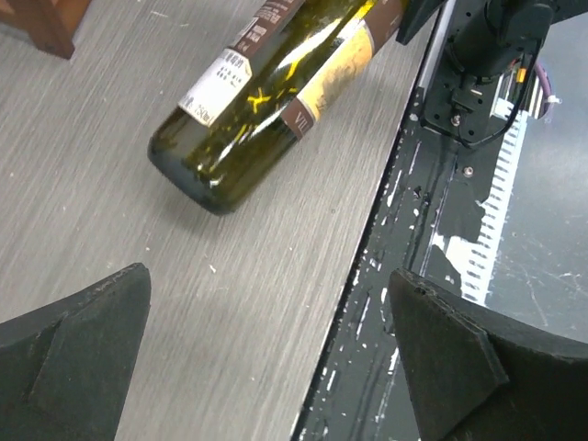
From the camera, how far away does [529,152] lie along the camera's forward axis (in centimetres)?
43.6

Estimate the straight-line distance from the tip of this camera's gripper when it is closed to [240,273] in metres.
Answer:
0.20

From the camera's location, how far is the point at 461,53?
0.42m

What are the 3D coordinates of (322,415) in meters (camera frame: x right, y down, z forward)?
(0.023, 0.164, 0.333)

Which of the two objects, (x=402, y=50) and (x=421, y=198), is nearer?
(x=421, y=198)

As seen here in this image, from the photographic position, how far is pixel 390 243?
0.38 metres

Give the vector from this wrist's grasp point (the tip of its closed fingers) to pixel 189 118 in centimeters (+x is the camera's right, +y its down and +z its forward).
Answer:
(-5.2, -7.9, 8.3)

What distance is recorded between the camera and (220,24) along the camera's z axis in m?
0.40

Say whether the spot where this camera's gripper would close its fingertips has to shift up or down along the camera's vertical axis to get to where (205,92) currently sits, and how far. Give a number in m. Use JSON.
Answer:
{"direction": "up", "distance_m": 0.094}

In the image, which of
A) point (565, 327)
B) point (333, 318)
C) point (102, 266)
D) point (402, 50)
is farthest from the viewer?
point (402, 50)

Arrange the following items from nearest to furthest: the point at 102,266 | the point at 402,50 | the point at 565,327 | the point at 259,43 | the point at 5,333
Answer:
the point at 5,333 → the point at 259,43 → the point at 102,266 → the point at 565,327 → the point at 402,50

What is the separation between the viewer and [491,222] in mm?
406

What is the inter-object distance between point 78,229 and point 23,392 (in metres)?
0.28

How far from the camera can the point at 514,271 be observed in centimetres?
39.8

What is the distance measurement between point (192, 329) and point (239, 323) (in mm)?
39

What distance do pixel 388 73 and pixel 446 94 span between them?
6.4cm

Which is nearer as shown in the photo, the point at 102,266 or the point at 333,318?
the point at 102,266

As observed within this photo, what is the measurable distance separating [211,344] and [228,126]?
0.19 m

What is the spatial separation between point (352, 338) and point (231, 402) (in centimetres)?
11.7

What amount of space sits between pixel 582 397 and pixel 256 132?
20.4cm

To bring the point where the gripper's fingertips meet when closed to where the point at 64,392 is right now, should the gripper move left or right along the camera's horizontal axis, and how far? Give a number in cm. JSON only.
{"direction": "left", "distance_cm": 4.2}

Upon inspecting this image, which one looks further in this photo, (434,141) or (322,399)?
(434,141)

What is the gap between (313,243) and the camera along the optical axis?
366mm

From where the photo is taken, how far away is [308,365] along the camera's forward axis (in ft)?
1.12

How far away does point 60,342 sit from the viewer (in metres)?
0.09

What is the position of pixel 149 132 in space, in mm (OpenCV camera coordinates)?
(-133, -80, 356)

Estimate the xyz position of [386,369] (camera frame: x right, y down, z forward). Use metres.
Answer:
(0.081, 0.131, 0.352)
